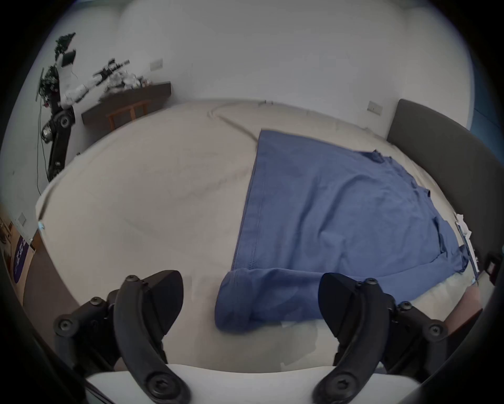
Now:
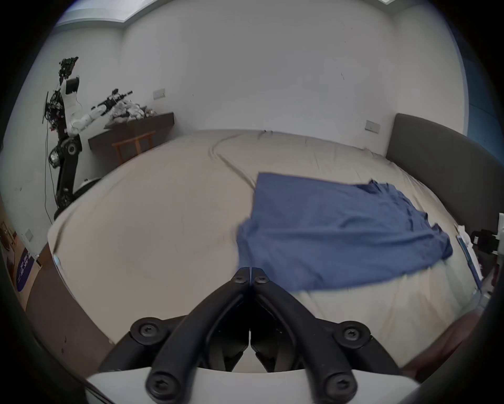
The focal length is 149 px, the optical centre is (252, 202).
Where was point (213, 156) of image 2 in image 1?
[212, 117]
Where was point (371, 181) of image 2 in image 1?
[375, 150]
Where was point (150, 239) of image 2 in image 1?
[141, 185]
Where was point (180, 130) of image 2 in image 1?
[177, 99]
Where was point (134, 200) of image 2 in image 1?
[127, 155]
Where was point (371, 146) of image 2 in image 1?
[372, 127]
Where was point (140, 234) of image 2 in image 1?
[130, 182]
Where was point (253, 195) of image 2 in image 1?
[257, 146]
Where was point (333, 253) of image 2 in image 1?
[345, 203]
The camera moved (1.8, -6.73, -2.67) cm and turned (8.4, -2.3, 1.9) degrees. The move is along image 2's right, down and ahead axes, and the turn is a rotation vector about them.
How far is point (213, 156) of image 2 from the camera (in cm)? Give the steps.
Same point in image 1: (212, 117)
Lens distortion: too large to triangulate
Depth by eye ≈ 66.6 cm
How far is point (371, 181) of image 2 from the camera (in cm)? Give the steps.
Same point in image 1: (375, 150)
Lens distortion: too large to triangulate
Depth by eye ≈ 49.1 cm
